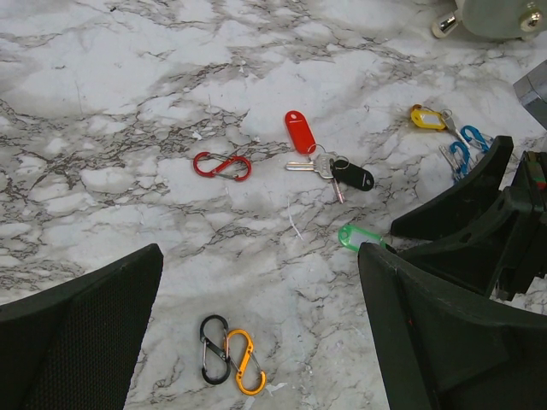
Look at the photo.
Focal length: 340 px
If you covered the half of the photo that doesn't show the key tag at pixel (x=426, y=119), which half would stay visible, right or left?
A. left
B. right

B.

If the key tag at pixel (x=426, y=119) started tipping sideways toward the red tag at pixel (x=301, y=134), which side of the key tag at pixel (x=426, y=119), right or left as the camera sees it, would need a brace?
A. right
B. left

B.

